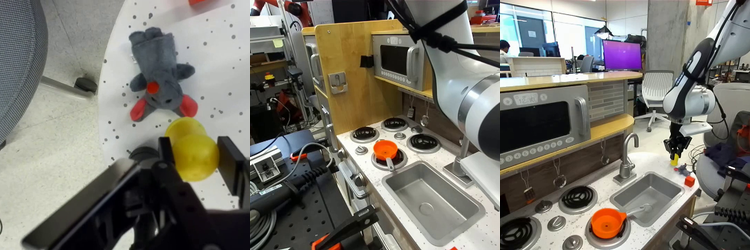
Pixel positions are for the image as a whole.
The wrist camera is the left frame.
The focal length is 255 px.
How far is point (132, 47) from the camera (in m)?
0.188
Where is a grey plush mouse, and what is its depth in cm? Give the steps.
Location: (158, 66)
Edge pixels: (157, 27), (163, 109)
Span in the image = sqrt((163 - 157)**2 + (109 - 27)**2) = 82 px
True span ~ 5.9 cm
Depth = focal length * true span / span in the image = 255 * 5.9 / 82 = 18.3 cm
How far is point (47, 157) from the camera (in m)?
0.860
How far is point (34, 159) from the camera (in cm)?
86.4
